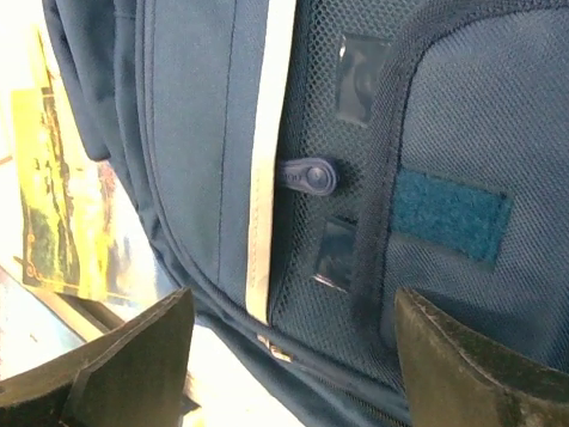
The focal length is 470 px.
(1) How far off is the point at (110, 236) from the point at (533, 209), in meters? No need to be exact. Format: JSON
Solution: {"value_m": 0.27}
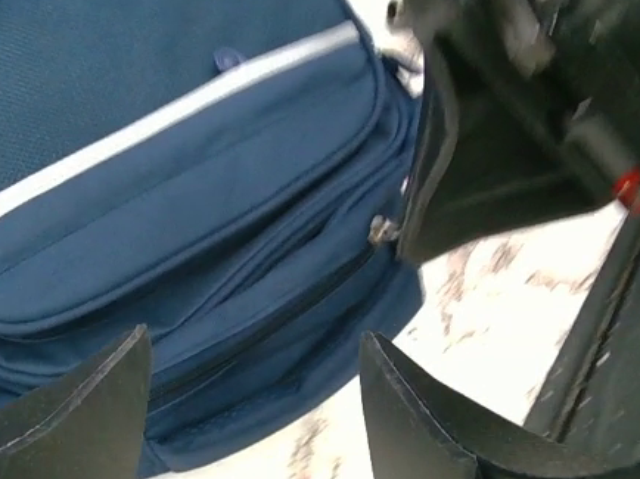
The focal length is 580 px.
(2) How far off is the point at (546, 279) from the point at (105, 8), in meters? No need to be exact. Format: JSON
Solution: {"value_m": 0.32}
